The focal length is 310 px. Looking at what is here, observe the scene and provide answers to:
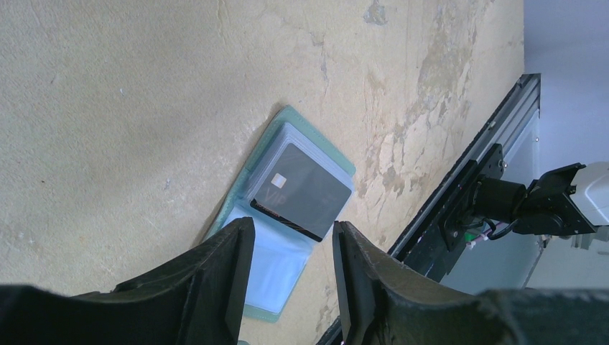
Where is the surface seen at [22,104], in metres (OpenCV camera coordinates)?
(-0.136, -0.033, 0.146)

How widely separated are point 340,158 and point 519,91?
470 millimetres

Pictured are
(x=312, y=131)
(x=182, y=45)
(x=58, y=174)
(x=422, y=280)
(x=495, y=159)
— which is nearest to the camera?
(x=422, y=280)

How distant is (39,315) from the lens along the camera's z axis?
0.114ft

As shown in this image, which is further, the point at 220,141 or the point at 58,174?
the point at 220,141

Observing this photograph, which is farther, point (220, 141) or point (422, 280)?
point (220, 141)

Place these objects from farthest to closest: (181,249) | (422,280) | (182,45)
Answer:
1. (181,249)
2. (182,45)
3. (422,280)

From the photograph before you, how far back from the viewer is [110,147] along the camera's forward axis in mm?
172

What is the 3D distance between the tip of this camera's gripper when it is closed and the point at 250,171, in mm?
93

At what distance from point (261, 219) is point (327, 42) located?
0.503 ft

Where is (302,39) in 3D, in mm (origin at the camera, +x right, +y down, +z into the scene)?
(-4, -104, 239)

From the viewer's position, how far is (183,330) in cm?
6.7

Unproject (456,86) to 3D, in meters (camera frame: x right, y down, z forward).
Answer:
(0.197, -0.116, 0.409)

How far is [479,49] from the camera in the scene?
43.1 centimetres

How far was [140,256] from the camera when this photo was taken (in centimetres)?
19.4

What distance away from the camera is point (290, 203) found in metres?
0.239

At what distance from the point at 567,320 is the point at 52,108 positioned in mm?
202

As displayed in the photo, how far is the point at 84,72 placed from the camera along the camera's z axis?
0.519 feet

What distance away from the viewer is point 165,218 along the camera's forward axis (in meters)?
0.199

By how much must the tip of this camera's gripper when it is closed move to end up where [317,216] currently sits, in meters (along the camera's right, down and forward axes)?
(0.015, 0.011, 0.112)

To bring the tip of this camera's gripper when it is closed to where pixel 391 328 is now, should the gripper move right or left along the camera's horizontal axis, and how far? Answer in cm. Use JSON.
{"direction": "right", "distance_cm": 2.2}

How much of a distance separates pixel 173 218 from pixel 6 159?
0.286ft

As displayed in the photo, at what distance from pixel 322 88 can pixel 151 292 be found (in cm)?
22.5

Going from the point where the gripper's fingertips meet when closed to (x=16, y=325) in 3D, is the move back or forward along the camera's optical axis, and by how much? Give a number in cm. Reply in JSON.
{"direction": "back", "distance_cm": 11.6}

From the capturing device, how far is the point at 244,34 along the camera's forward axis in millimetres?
209

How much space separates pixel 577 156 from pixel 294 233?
69.2cm
